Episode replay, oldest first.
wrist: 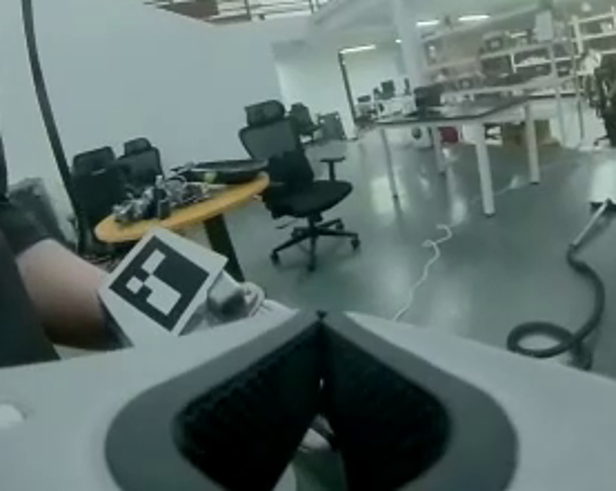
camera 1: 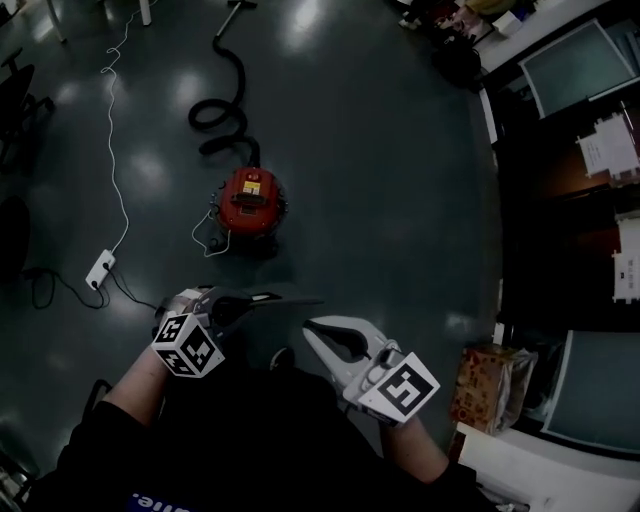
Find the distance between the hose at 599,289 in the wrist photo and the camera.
1.22 m.
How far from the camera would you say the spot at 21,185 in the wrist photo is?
2.79 m.
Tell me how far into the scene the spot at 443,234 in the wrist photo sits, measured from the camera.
2.19 m.
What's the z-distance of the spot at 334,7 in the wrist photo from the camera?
4.48 m.
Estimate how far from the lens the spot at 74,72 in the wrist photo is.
2.92 m.
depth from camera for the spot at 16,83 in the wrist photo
2.65 m.
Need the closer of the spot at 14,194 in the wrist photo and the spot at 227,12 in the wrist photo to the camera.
The spot at 14,194 in the wrist photo.
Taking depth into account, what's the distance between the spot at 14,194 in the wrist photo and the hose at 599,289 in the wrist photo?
4.31 m.
